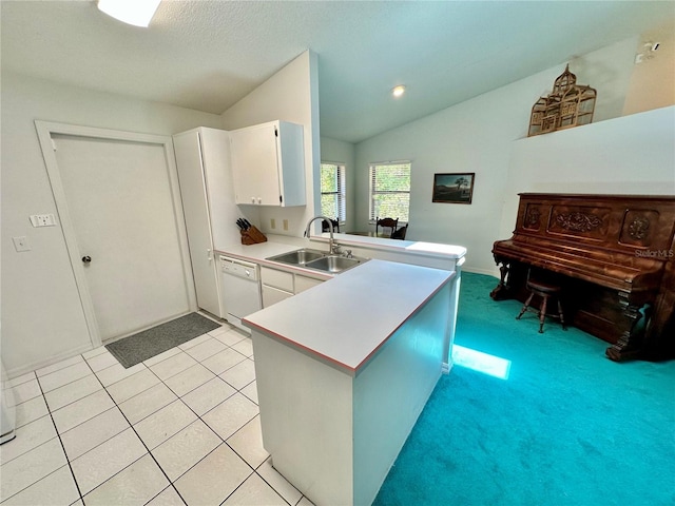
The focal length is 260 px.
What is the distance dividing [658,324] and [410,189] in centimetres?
371

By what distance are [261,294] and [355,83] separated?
265cm

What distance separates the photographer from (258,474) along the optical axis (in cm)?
143

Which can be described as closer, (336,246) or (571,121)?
(336,246)

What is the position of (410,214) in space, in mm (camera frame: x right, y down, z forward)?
(1494, -785, 5262)

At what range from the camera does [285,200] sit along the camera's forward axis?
2.53 m

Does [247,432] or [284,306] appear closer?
[284,306]

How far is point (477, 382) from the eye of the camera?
208cm

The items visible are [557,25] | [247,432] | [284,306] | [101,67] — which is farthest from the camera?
[557,25]

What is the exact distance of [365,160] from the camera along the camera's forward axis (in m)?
5.69

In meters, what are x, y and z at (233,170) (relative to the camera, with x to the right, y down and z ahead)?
(-1.15, -0.92, 2.86)

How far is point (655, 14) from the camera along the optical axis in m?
2.46

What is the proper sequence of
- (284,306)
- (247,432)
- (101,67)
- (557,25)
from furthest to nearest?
(557,25) → (101,67) → (247,432) → (284,306)

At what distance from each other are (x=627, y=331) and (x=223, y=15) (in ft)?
13.6

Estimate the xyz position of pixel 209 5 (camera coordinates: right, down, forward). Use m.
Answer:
(-0.83, -1.61, 1.68)

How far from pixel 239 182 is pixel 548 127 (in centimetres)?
390

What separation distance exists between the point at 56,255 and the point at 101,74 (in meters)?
1.62

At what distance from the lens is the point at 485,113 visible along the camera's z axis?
4055 millimetres

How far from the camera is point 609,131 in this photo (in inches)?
106

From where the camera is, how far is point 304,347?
103 centimetres

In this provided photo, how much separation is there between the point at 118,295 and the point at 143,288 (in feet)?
0.76

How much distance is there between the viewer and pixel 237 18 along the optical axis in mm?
1830

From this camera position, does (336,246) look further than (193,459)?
Yes
